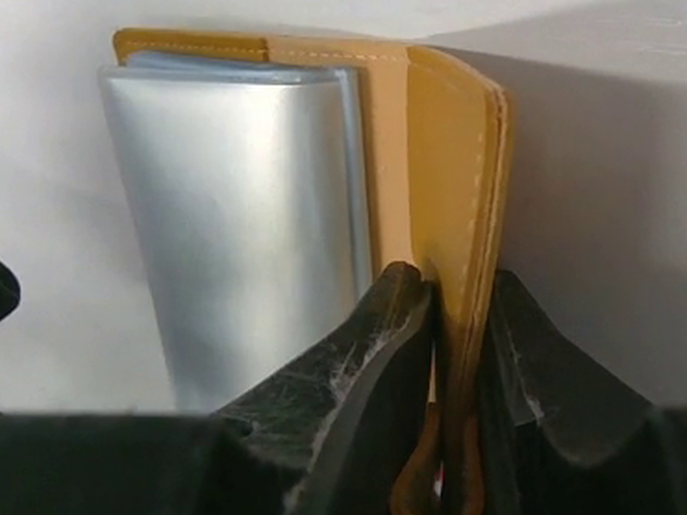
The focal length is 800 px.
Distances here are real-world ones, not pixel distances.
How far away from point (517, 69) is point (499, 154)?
0.035 meters

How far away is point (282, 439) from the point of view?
0.074 meters

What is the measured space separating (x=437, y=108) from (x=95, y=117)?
0.159 metres

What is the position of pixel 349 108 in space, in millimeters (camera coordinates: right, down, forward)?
(2, -30, 161)

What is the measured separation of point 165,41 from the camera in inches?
8.25

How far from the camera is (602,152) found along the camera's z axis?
125mm

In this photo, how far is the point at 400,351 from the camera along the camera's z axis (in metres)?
0.101

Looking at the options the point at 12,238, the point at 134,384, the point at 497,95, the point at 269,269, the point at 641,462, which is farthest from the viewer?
the point at 12,238

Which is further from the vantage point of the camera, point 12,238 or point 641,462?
point 12,238

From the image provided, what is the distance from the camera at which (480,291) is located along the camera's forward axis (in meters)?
0.111

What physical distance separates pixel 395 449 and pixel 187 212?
11.2 centimetres

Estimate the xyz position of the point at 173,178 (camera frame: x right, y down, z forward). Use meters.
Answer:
(-0.038, -0.019, 0.192)

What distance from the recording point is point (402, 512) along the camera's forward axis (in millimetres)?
90

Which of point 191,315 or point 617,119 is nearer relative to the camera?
point 617,119

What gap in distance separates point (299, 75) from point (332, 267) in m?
0.041

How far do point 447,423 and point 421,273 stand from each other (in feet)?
0.113

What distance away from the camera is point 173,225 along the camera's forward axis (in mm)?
197

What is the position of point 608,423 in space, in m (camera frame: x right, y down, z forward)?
(0.026, 0.016, 0.076)

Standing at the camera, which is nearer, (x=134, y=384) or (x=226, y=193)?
(x=226, y=193)

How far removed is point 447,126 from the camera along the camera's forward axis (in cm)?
12.5

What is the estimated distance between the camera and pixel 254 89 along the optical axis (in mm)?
167

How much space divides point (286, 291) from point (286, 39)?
0.181 feet

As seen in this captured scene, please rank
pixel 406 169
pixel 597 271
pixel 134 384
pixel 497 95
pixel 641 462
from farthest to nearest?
1. pixel 134 384
2. pixel 406 169
3. pixel 597 271
4. pixel 497 95
5. pixel 641 462
